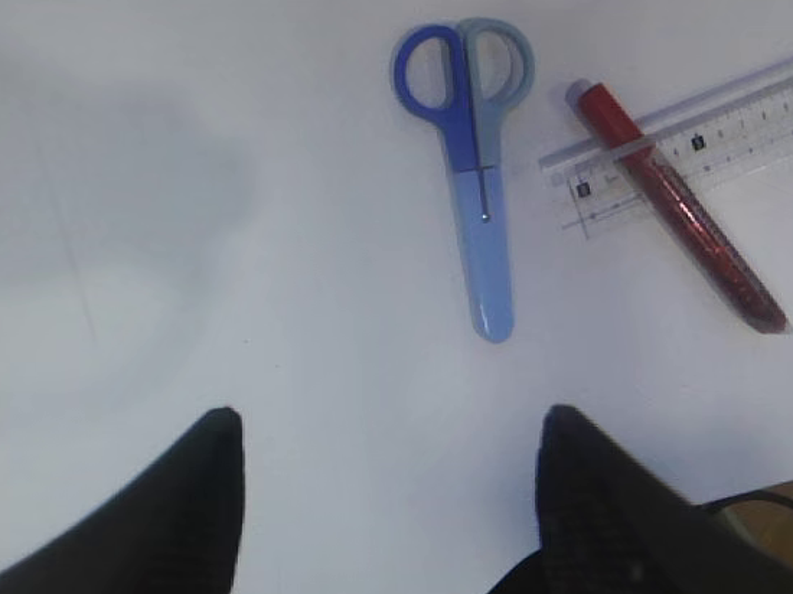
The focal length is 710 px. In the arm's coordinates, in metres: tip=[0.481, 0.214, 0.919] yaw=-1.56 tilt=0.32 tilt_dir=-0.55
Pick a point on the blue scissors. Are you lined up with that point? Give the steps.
Blue scissors: pixel (473, 179)
Spot straight below the gripper: (318, 313)
Error right in the image ~ 0.058 m
Error up in the image ~ 0.051 m
Image right, in the arm's axes = (cos(yaw), sin(yaw)) = (cos(-1.56), sin(-1.56)) = (0.011, -1.000)
Image up, in the arm's axes = (-sin(yaw), cos(yaw)) = (1.000, 0.011)
Move = error right * image right + error up * image up = 0.058 * (0.011, -1.000) + 0.051 * (1.000, 0.011) = (0.052, -0.057) m
New position = tip + move = (0.481, 0.214) + (0.052, -0.057) = (0.533, 0.157) m
Distance to move = sqrt(0.052**2 + (-0.057)**2) = 0.077 m
Lined up (within 0.02 m)? 0.077 >= 0.02, so no
